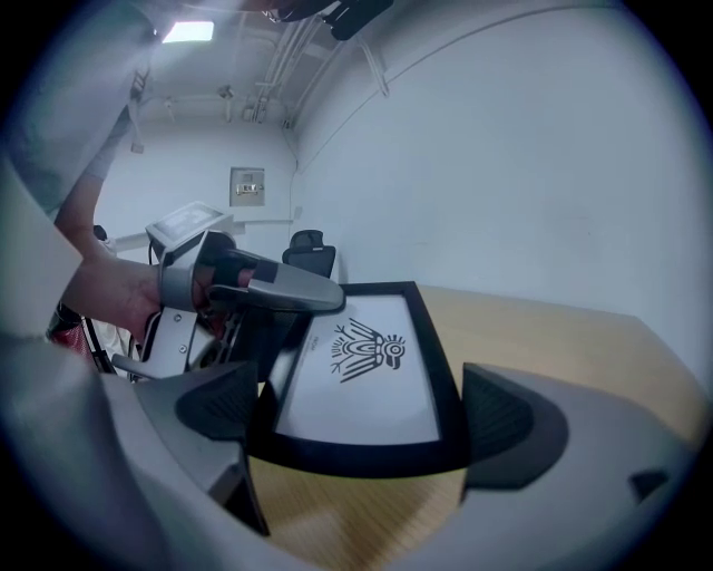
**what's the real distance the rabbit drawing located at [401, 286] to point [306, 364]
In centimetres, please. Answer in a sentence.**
I don't see any rabbit drawing in this image.

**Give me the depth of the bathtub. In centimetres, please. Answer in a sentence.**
No bathtub in view, so I can't say.

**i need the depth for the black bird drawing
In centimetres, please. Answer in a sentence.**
From the lens, the black bird drawing is about 10.3 cm away.

